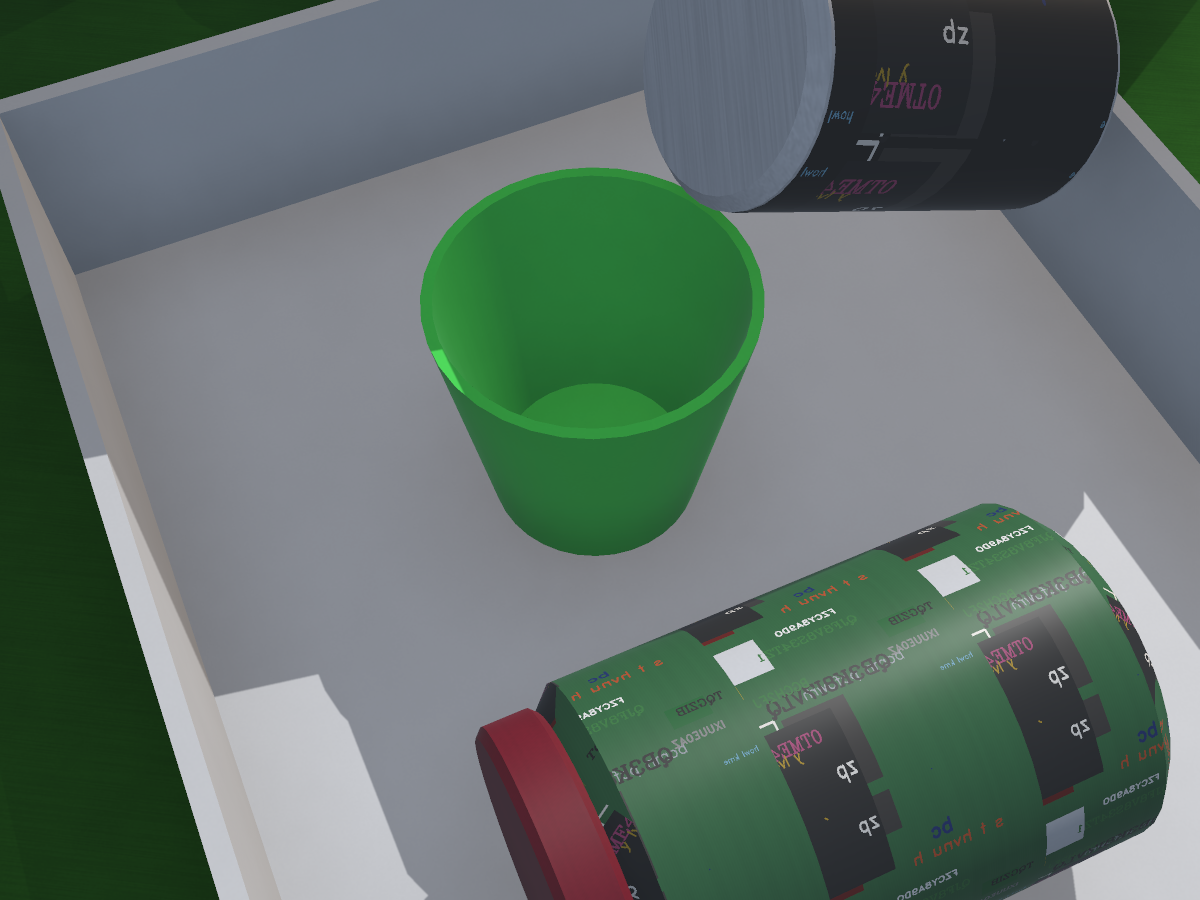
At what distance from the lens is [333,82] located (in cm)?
46.8

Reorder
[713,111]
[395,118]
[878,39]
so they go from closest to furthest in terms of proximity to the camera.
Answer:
[878,39], [713,111], [395,118]

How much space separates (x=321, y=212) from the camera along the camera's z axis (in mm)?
500

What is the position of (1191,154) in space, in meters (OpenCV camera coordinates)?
(0.204, -0.102, 0.516)

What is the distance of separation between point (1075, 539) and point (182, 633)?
0.820ft

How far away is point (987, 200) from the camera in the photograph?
41.0cm

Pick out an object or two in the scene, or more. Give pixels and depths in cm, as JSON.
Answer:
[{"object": "cup", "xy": [592, 348], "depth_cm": 44.6}]

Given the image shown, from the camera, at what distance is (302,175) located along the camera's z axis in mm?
493

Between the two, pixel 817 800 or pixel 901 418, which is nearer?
pixel 817 800

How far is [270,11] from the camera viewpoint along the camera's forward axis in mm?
558

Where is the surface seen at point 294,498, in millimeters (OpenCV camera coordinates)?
(-90, 14, 440)

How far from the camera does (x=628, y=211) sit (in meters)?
0.406

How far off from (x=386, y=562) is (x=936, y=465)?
165 mm

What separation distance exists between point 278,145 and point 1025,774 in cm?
30.3

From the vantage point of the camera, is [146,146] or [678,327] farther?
[146,146]

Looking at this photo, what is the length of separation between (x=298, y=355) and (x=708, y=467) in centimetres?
13.4

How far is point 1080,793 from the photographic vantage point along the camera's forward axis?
320 millimetres

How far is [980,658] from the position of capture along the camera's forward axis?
31.8 centimetres
